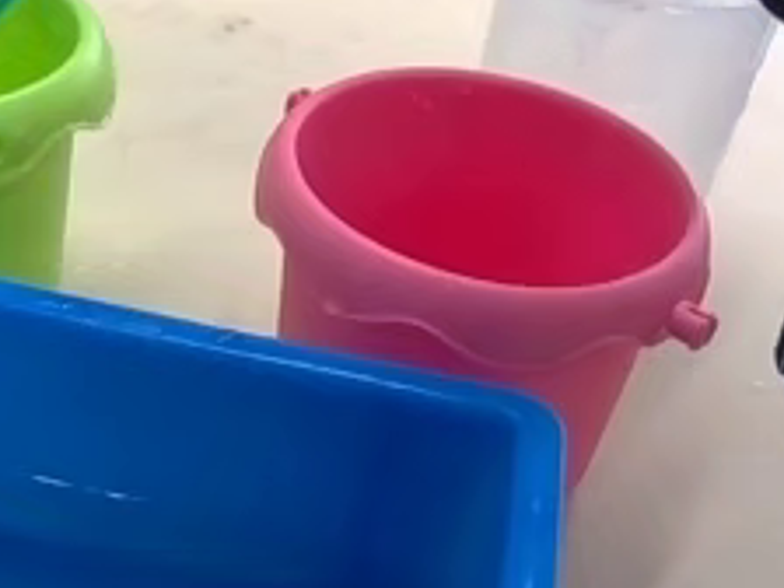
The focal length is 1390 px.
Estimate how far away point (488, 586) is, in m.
0.280
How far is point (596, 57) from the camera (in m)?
0.457
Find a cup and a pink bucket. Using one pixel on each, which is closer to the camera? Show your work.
Cup: pixel (617, 43), depth ≈ 45.2 cm
Pink bucket: pixel (449, 180), depth ≈ 40.7 cm
Depths: 40.7 < 45.2
Closer to the camera: pink bucket
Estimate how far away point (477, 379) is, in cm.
32.7
